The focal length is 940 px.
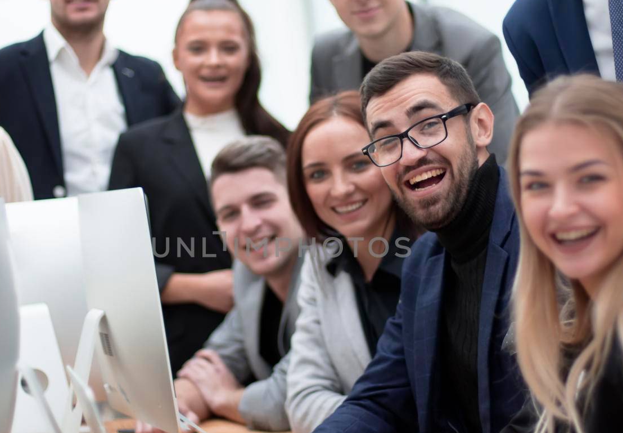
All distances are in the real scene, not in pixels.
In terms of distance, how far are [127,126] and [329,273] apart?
68.8 inches

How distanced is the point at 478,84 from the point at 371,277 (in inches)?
35.5

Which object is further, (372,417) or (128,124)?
(128,124)

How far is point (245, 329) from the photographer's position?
9.22 ft

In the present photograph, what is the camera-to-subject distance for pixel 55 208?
6.65 feet

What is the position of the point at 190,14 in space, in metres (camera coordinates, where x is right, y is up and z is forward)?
(-0.46, 0.76, 3.55)

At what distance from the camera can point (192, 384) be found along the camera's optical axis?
2711 millimetres

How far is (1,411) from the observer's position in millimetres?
1236

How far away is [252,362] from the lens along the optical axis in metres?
2.81

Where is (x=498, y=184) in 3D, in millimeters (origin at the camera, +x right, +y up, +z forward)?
(376, 64, 1905)

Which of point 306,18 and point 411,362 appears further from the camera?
point 306,18

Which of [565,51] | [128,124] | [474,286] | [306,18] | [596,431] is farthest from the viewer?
[306,18]

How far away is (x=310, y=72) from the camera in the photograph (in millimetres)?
3496

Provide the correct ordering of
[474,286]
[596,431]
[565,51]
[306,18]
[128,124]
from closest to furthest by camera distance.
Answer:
[596,431] < [474,286] < [565,51] < [128,124] < [306,18]

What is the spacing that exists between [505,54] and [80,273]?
2.55m

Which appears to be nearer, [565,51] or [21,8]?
[565,51]

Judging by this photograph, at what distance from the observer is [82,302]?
2015mm

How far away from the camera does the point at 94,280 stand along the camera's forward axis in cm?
186

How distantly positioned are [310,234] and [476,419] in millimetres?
807

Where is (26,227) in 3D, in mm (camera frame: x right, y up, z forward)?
(-613, -23, 1996)

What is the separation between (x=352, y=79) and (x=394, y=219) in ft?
3.09

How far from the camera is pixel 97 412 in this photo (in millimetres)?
1325

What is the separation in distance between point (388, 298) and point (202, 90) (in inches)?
57.6
